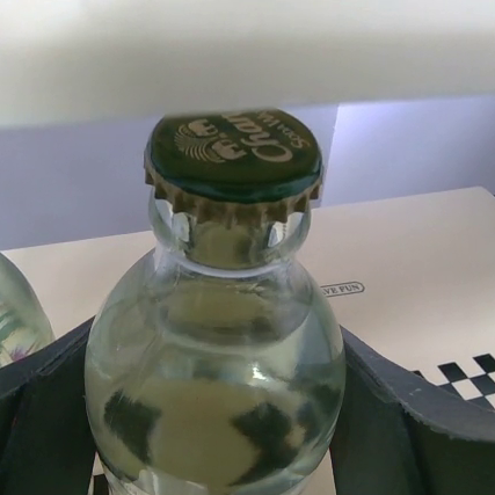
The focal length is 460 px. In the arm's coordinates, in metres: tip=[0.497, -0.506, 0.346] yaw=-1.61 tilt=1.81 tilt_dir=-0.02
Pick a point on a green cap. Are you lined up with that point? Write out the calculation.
Green cap: at (255, 155)
Going straight down, the gripper lands at: (213, 470)
Offset right in the picture ≈ 0.005 m
Offset up in the picture ≈ -0.033 m (measured parallel to the ground, though from here the point appears above the landing spot)
Picture right, in the arm's axes = (cos(yaw), sin(yaw)) = (cos(-1.61), sin(-1.61)) = (-0.039, -0.999)
Picture up, in the arm's axes = (-sin(yaw), cos(yaw)) = (0.999, -0.039)
Move = offset right × picture right + offset up × picture up = 0.005 × (-0.039, -0.999) + (-0.033) × (0.999, -0.039) = (-0.033, -0.004) m
New position = tip + move = (0.497, -0.506) + (-0.033, -0.004) = (0.464, -0.510) m
Distance to move = √((-0.033)² + (-0.004)²) = 0.033 m
Lined up (within 0.02 m)? 0.033 ≥ 0.02, so no
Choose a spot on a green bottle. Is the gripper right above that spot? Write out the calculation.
Green bottle: at (213, 366)
Going straight down, the gripper lands at: (213, 470)
Offset right in the picture ≈ 0.000 m
Offset up in the picture ≈ -0.047 m (measured parallel to the ground, though from here the point appears above the landing spot)
Picture right, in the arm's axes = (cos(yaw), sin(yaw)) = (cos(-1.61), sin(-1.61)) = (-0.039, -0.999)
Picture up, in the arm's axes = (-sin(yaw), cos(yaw)) = (0.999, -0.039)
Move = offset right × picture right + offset up × picture up = 0.000 × (-0.039, -0.999) + (-0.047) × (0.999, -0.039) = (-0.047, 0.002) m
New position = tip + move = (0.497, -0.506) + (-0.047, 0.002) = (0.450, -0.504) m
Distance to move = √((-0.047)² + 0.002²) = 0.047 m
Lined up (within 0.02 m)? 0.047 ≥ 0.02, so no
